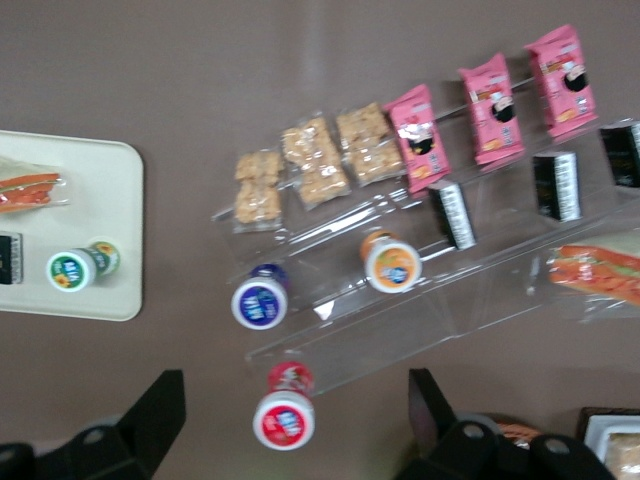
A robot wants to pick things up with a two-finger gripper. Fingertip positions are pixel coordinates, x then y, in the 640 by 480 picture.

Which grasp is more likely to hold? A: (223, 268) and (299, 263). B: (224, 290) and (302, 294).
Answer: B

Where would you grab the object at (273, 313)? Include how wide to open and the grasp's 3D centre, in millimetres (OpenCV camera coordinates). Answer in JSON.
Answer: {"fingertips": [[231, 281], [294, 310]], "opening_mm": 78, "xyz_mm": [-69, 63, 437]}

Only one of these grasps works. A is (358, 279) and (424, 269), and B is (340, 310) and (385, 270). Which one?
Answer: A

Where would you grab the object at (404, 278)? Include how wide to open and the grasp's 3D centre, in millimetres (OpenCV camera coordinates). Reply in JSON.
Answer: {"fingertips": [[361, 280], [418, 241]], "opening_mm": 77, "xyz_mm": [72, 23, 431]}

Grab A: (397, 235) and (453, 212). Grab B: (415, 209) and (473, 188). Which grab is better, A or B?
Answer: B

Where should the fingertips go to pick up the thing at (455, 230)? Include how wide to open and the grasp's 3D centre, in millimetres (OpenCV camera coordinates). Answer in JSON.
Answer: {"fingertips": [[427, 222], [469, 206]], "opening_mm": 51, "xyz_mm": [145, -30, 449]}

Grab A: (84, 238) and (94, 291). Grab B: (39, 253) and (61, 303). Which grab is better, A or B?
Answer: A

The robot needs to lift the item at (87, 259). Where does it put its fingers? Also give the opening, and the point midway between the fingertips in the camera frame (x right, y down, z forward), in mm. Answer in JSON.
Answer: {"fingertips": [[69, 241], [95, 290]], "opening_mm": 75, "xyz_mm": [-328, 35, 518]}

